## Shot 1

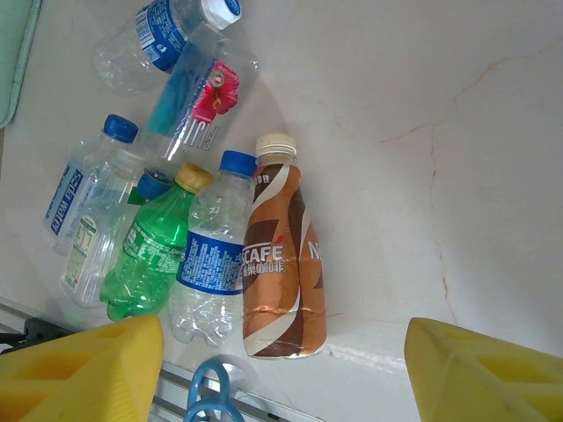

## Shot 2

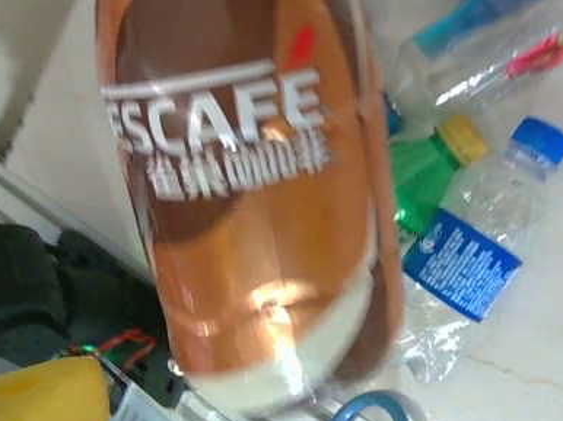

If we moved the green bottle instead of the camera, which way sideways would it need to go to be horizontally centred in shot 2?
left
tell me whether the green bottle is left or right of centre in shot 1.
left
